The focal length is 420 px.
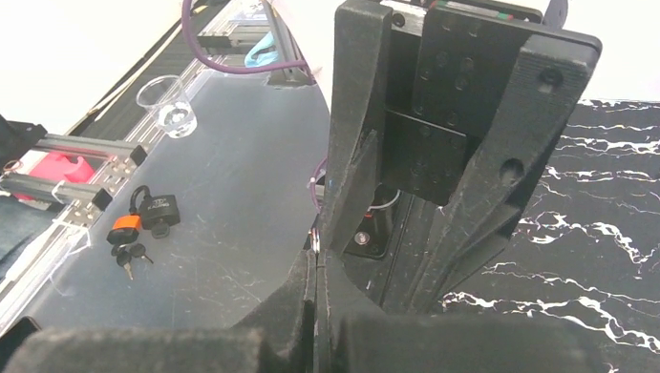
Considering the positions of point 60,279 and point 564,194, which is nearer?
point 564,194

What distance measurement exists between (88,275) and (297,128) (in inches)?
16.20

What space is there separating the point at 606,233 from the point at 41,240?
2.745 ft

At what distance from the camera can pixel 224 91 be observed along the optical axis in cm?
87.6

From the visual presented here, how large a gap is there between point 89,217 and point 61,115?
1785 mm

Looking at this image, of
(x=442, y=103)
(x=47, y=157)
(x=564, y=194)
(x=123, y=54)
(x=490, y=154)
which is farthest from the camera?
(x=123, y=54)

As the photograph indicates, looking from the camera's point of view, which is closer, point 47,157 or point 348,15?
point 348,15

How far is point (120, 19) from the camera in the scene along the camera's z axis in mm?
2349

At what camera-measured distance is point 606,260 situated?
1.554 feet

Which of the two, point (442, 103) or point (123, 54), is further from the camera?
point (123, 54)

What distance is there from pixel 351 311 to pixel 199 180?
25.99 inches

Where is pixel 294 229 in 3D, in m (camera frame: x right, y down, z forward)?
(-0.051, 0.062, 0.594)

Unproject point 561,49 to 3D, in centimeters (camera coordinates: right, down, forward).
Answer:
(7.4, -4.4, 13.5)

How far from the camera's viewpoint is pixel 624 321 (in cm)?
42.7

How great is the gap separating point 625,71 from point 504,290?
443 millimetres

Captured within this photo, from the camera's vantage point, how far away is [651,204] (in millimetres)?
509

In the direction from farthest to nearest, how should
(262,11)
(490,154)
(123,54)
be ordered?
(123,54)
(262,11)
(490,154)

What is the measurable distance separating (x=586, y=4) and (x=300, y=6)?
0.445 m

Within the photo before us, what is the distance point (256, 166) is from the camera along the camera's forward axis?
0.700m

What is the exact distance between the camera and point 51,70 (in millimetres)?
2068

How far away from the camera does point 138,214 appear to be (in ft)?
2.162

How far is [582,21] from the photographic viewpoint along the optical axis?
2.062 feet

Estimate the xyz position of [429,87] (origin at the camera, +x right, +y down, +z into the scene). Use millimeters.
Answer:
(41, -41, 174)
